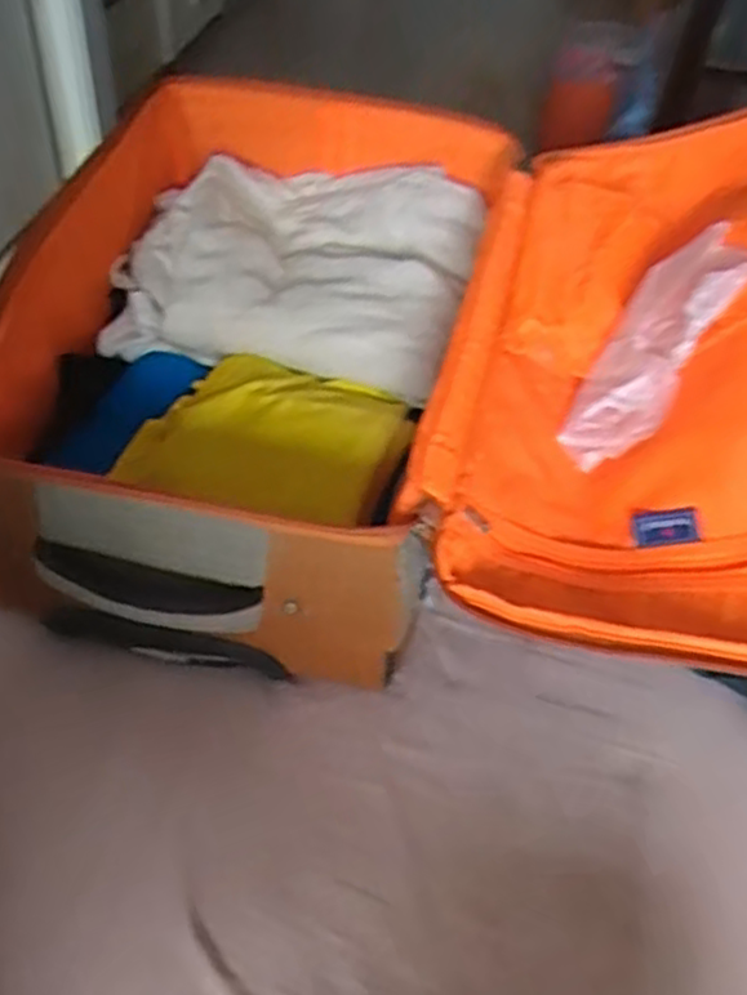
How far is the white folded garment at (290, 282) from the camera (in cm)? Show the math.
Endpoints: (113, 265), (455, 318)
True size ≈ 35.0 cm
Apparent size = √((455 - 113)² + (318 - 265)²) = 346 px
Focal length ≈ 870 px
Distance from the camera = focal length · true size / apparent size = 870 · 35.0 / 346 = 88.0 cm
